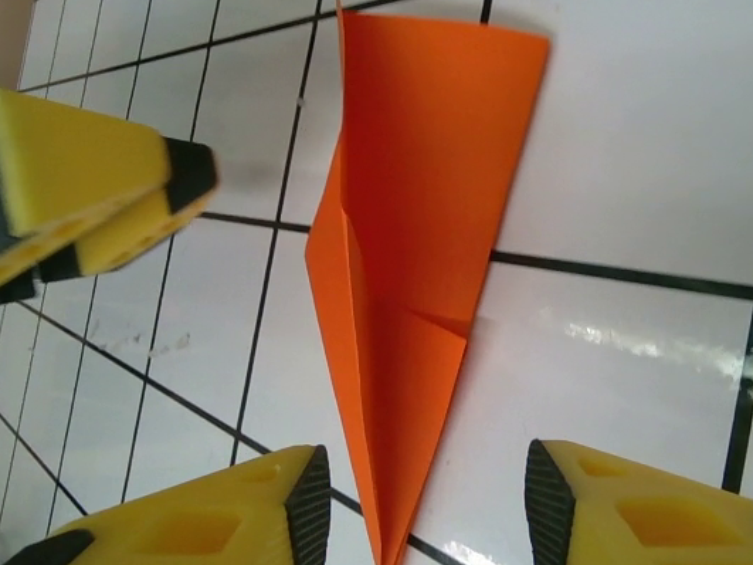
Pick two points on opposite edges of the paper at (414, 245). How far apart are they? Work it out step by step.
Actual span ≈ 18.8 cm
Edges: (373, 558), (445, 20)
Apparent span = sqrt((445 - 373)^2 + (558 - 20)^2) = 543 px
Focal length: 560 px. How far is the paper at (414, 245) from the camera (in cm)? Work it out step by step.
Distance from the camera = focal length * actual span / apparent span = 560 * 18.8 / 543 = 19.4 cm
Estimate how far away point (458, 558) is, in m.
0.178
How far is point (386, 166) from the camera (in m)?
0.199
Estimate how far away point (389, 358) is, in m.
0.196
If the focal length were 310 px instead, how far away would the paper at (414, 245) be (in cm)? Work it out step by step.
Distance from the camera = focal length * actual span / apparent span = 310 * 18.8 / 543 = 10.7 cm
